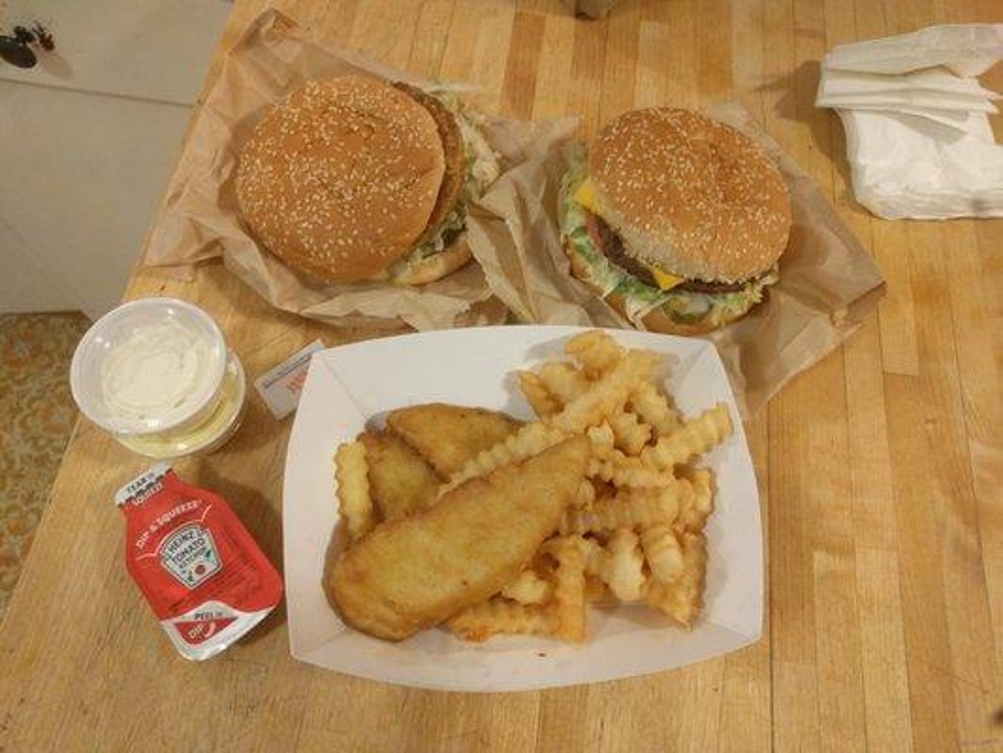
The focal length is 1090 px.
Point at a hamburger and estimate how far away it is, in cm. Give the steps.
Pixel: (364, 181)
Endpoints: (236, 181), (493, 179)
Span in pixels = sqrt((493 - 236)**2 + (181 - 179)**2) = 257 px
Physical span ~ 13.6 cm
Distance from the camera = focal length * physical span / span in pixels = 1090 * 13.6 / 257 = 57.7 cm
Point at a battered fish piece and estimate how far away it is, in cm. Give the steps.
Pixel: (456, 546)
Endpoints: (343, 616), (588, 460)
Span in pixels = sqrt((588 - 343)**2 + (616 - 460)**2) = 290 px
Physical span ~ 12.3 cm
Distance from the camera = focal length * physical span / span in pixels = 1090 * 12.3 / 290 = 46.2 cm
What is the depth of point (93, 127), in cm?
79.9
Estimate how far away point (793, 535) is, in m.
0.562
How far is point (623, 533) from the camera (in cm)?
48.1
